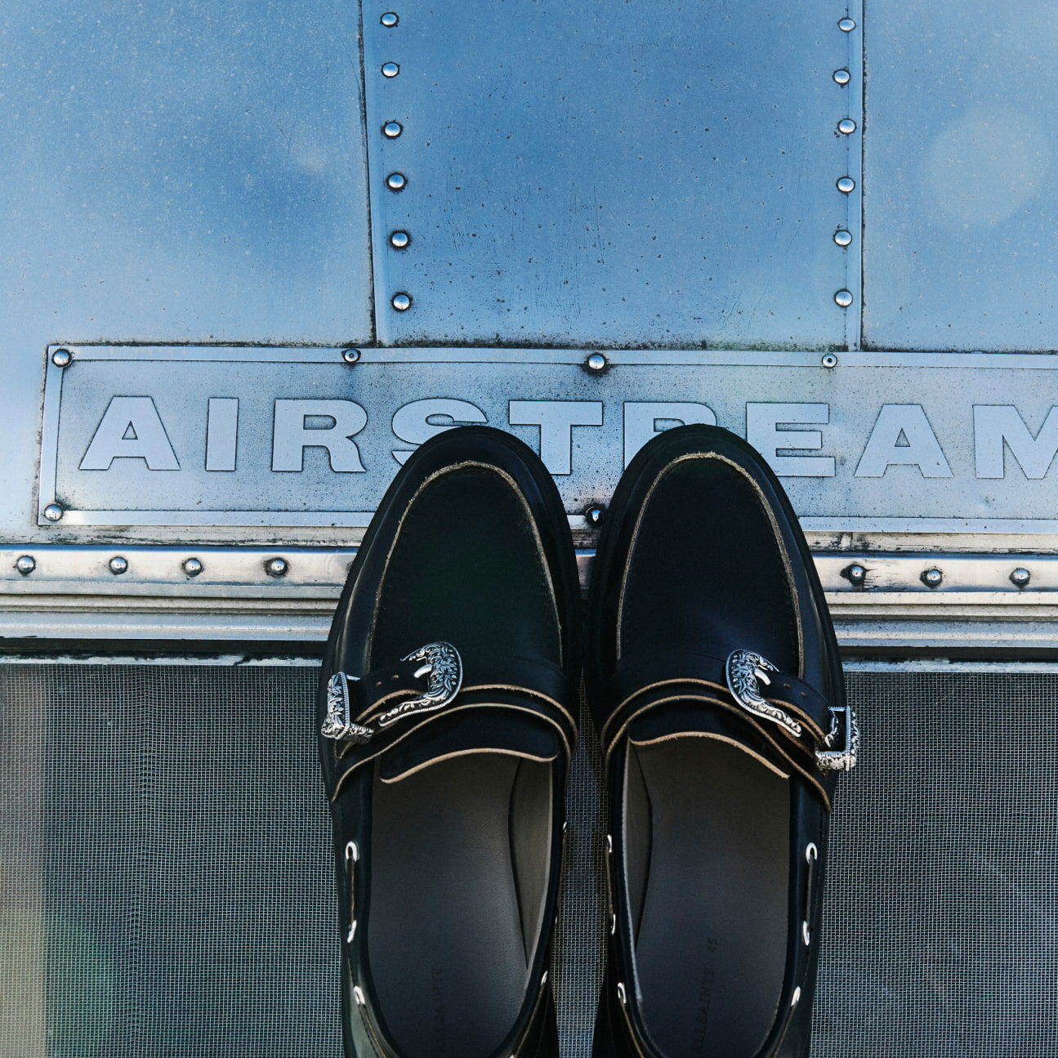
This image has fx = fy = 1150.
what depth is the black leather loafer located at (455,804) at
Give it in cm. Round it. 46 cm
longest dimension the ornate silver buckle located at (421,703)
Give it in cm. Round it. 6 cm
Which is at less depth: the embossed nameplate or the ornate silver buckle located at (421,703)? the ornate silver buckle
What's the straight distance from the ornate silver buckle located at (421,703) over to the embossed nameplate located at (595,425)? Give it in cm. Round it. 14 cm
